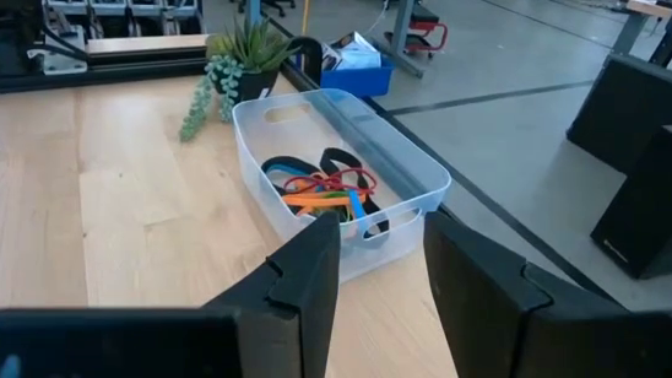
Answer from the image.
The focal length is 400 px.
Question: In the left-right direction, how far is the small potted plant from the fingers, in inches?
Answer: 5.2 inches to the left to line up with the small potted plant.

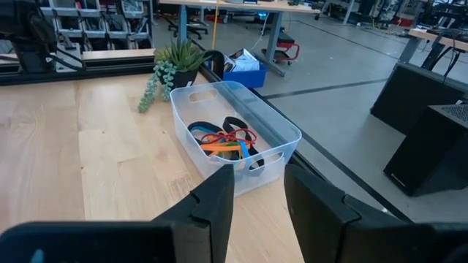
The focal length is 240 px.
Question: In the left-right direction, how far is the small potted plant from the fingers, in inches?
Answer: 5.1 inches to the left to line up with the small potted plant.

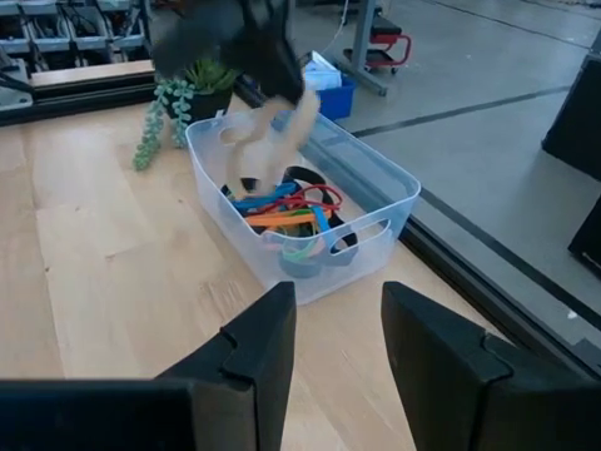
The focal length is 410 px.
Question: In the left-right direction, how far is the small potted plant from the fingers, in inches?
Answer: 5.4 inches to the left to line up with the small potted plant.

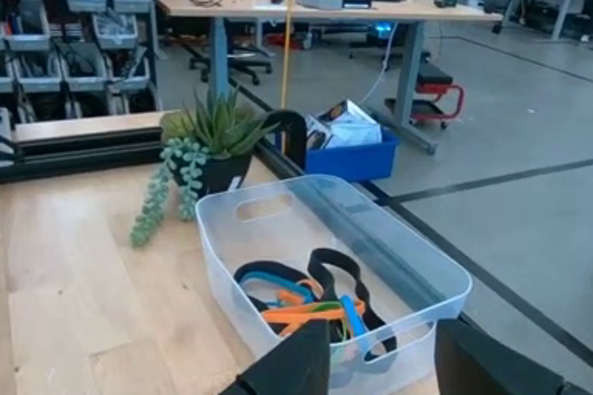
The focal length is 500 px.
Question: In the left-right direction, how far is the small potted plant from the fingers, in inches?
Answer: 5.4 inches to the left to line up with the small potted plant.

